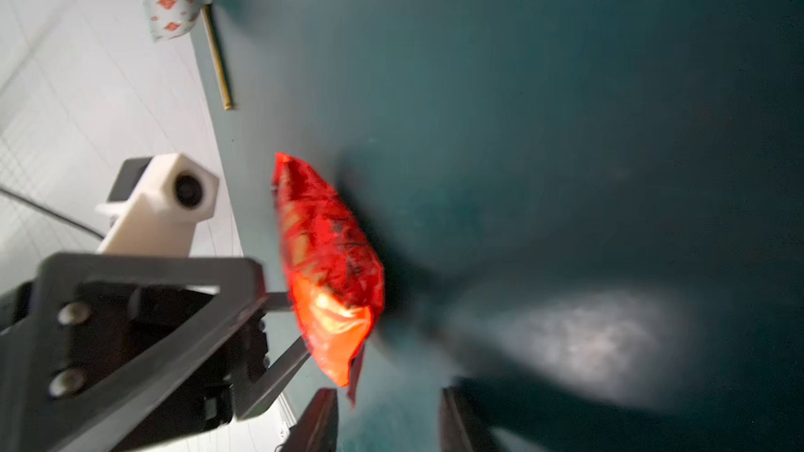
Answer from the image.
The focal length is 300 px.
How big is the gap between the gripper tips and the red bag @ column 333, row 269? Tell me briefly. The distance from the fingertips to the red bag @ column 333, row 269 is 44 mm.
